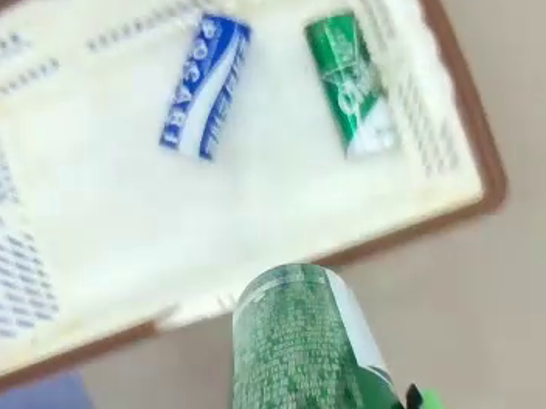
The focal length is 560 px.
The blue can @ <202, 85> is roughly 47 mm across.
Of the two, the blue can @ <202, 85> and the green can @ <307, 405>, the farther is the blue can.
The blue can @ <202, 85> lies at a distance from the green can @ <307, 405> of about 402 mm.
